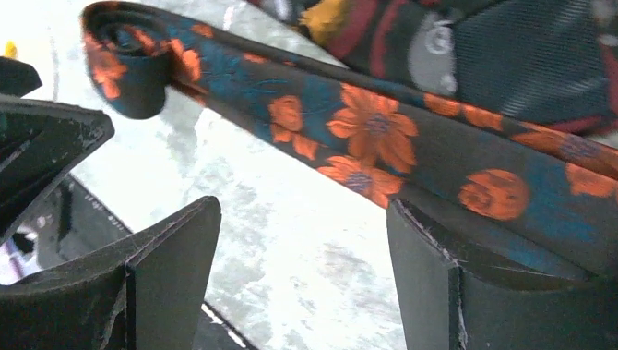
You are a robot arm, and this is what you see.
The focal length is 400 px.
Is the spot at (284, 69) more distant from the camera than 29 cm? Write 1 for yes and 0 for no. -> 0
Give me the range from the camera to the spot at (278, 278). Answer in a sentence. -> Along the camera's viewing axis, the spot at (278, 278) is 23.9 cm out.
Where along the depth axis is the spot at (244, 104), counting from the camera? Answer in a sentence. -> The spot at (244, 104) appears at a camera distance of 21.1 cm.
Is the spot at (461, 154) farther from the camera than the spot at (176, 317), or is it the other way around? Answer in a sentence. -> Of the spot at (461, 154) and the spot at (176, 317), the one with the larger depth is the spot at (461, 154).
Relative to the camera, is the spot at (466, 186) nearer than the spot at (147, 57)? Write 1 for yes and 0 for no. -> 1
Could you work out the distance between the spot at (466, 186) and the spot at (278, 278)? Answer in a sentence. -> From the spot at (466, 186) to the spot at (278, 278) it is 13.0 cm.
